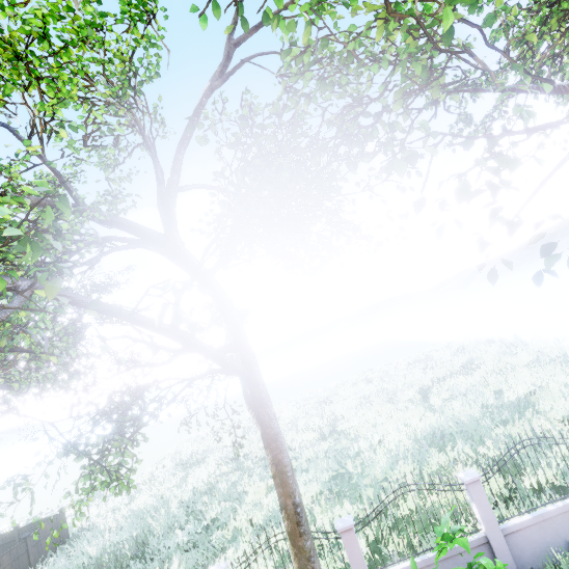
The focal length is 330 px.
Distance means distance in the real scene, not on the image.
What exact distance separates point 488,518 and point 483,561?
1.80m

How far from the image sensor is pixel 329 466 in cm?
1763

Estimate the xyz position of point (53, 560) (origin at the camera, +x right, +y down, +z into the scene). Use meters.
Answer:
(-12.42, 14.85, 19.30)

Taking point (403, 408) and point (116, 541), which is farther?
point (403, 408)

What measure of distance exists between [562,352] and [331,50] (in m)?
26.5

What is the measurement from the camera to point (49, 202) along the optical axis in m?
8.25

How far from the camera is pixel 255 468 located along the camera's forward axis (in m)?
20.7

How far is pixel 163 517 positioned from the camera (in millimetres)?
17535

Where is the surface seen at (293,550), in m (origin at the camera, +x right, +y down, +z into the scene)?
(0.21, 5.56, 7.22)

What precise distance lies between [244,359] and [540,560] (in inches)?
333

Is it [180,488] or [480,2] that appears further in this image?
[180,488]

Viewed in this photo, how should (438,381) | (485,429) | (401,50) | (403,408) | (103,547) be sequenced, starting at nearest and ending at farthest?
1. (401,50)
2. (485,429)
3. (103,547)
4. (403,408)
5. (438,381)

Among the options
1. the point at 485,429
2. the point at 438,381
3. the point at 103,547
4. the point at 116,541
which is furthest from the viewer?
the point at 438,381

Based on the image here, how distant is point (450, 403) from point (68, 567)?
22399mm

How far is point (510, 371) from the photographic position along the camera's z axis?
21833 mm

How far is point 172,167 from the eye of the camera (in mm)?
8091

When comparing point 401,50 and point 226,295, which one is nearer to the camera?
point 401,50

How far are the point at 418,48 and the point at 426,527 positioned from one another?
12.9m

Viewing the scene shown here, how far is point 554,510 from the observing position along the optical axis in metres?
7.99

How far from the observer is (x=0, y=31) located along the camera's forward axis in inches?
231

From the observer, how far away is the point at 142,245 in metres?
8.86

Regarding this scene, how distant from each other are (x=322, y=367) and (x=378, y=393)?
41.3 m

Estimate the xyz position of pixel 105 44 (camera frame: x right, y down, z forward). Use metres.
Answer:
(-3.89, -5.26, 7.22)
